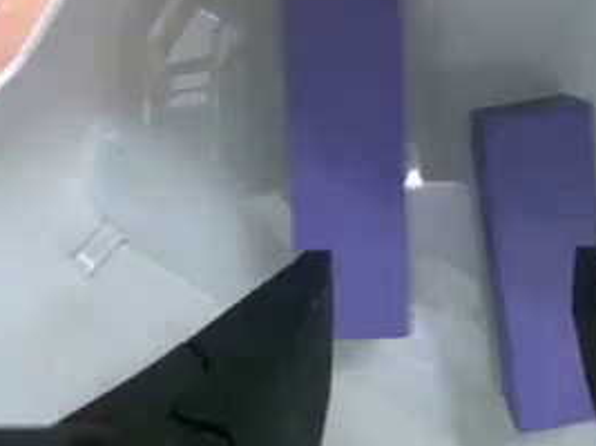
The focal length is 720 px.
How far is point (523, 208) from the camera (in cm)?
16.3
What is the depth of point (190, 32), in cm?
16.5
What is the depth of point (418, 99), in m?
0.171
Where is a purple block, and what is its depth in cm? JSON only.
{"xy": [342, 21], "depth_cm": 14.9}
